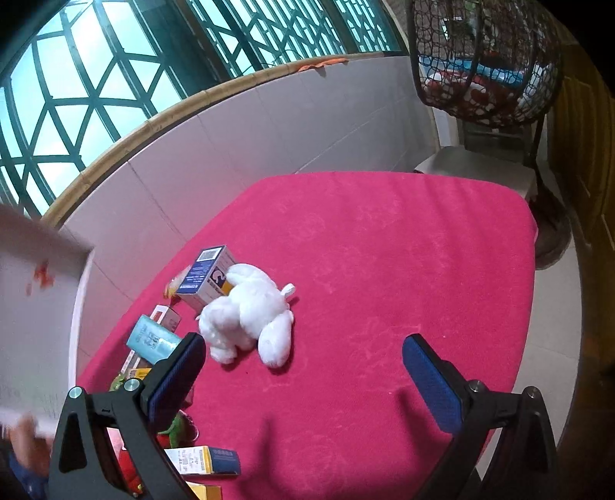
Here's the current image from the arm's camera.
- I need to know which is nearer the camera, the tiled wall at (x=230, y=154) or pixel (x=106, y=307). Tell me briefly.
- The closer one is pixel (x=106, y=307).
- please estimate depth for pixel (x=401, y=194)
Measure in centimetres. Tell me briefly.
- About 30.6 cm from the camera.
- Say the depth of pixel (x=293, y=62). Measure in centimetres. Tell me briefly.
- Looks like 61.3 cm.
